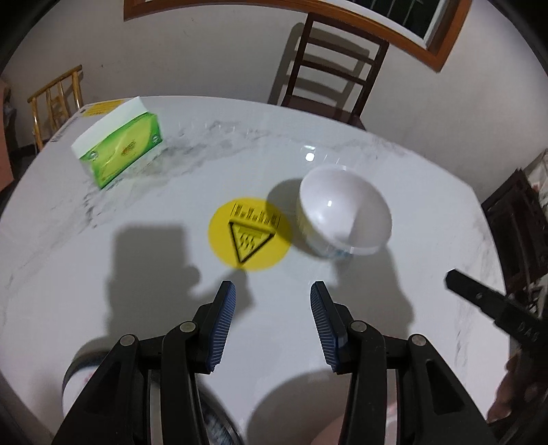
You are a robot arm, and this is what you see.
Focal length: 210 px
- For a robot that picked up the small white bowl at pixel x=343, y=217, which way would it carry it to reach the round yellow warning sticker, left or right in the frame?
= left
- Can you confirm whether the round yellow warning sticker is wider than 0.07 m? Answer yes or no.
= yes
